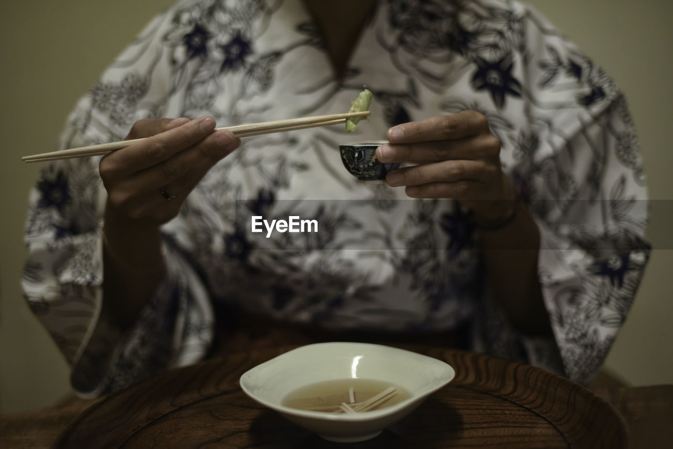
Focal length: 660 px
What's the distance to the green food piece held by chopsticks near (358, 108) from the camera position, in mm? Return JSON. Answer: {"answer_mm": 470}
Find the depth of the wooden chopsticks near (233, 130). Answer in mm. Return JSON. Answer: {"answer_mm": 420}
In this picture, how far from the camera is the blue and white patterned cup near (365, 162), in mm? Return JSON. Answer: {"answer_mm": 433}
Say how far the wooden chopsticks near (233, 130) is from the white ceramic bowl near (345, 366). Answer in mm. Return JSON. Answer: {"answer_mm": 166}
